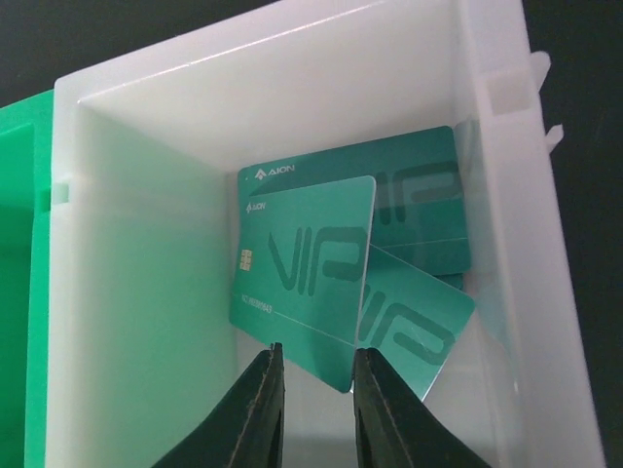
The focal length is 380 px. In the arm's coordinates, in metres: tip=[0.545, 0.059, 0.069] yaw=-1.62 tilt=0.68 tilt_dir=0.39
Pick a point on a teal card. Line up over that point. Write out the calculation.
Teal card: pixel (304, 246)
Spot straight below the gripper: (330, 361)
Error right in the picture: about -0.012 m
Error up in the picture: about 0.033 m
Picture right, in the arm's axes = (cos(yaw), sin(yaw)) = (cos(-1.62), sin(-1.62)) = (-0.049, -0.999)
Picture up, in the arm's axes = (-sin(yaw), cos(yaw)) = (0.999, -0.049)
Move = error right * picture right + error up * picture up = -0.012 * (-0.049, -0.999) + 0.033 * (0.999, -0.049) = (0.034, 0.010) m
New position = tip + move = (0.545, 0.059) + (0.034, 0.010) = (0.579, 0.069) m
Length of the move = sqrt(0.034^2 + 0.010^2) = 0.035 m
Lined up before the move (within 0.02 m)? 0.035 >= 0.02, so no
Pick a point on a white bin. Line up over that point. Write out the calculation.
White bin: pixel (159, 124)
Spot straight below the gripper: (330, 361)
Error right in the picture: about -0.052 m
Error up in the picture: about 0.072 m
Picture right, in the arm's axes = (cos(yaw), sin(yaw)) = (cos(-1.62), sin(-1.62)) = (-0.049, -0.999)
Picture up, in the arm's axes = (-sin(yaw), cos(yaw)) = (0.999, -0.049)
Move = error right * picture right + error up * picture up = -0.052 * (-0.049, -0.999) + 0.072 * (0.999, -0.049) = (0.074, 0.048) m
New position = tip + move = (0.545, 0.059) + (0.074, 0.048) = (0.619, 0.107) m
Length of the move = sqrt(0.074^2 + 0.048^2) = 0.088 m
Lined up before the move (within 0.02 m)? 0.088 >= 0.02, so no
